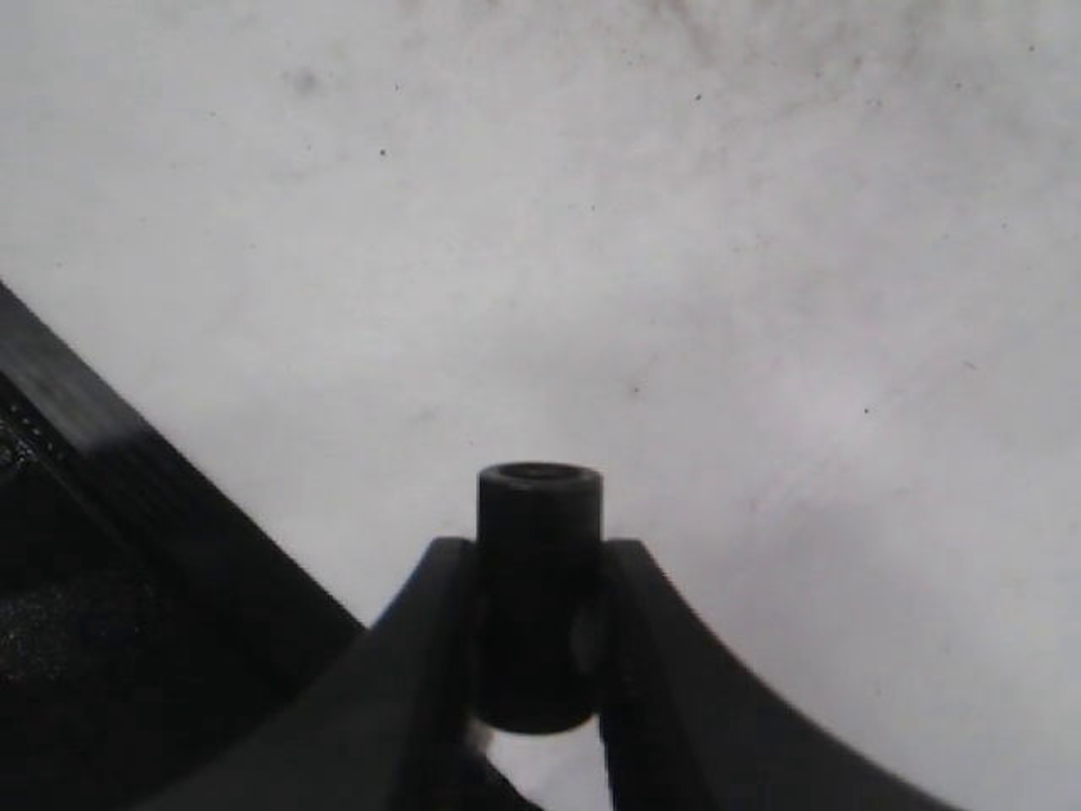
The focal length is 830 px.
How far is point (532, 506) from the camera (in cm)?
10.9
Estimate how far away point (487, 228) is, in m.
0.288
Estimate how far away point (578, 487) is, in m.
0.111
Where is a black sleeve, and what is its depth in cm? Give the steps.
Pixel: (537, 617)
Endpoints: (537, 734), (540, 463)
Span in pixels = √((540 - 537)² + (734 - 463)²) = 271 px
True span ≈ 3.5 cm
Depth = focal length · true span / span in pixels = 830 · 3.5 / 271 = 10.7 cm
